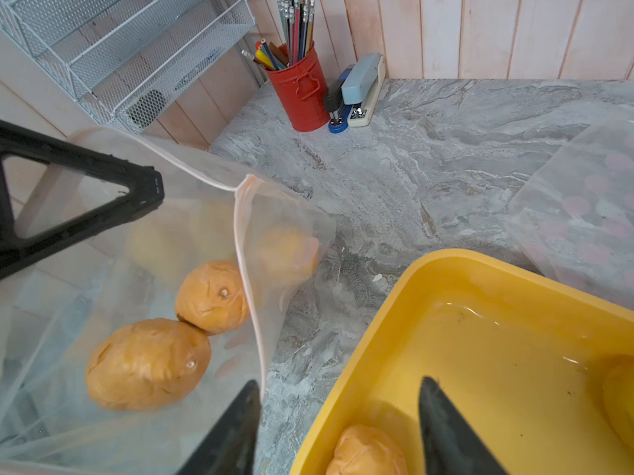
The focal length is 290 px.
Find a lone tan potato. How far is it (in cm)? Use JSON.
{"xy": [368, 460], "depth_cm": 21.2}
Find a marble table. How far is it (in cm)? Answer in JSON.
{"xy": [438, 163], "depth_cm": 42.1}
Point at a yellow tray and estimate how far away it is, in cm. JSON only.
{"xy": [461, 263], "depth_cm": 26.1}
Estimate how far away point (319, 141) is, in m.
0.539
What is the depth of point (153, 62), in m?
0.547
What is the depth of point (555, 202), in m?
0.333
